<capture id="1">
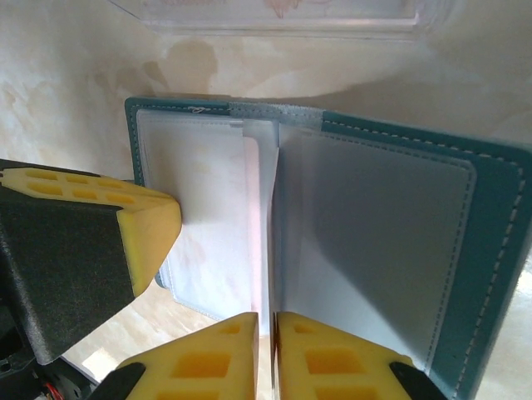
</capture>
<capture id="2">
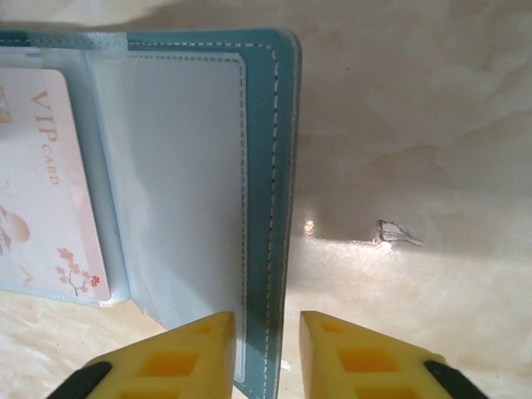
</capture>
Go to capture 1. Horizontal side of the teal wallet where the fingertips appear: left
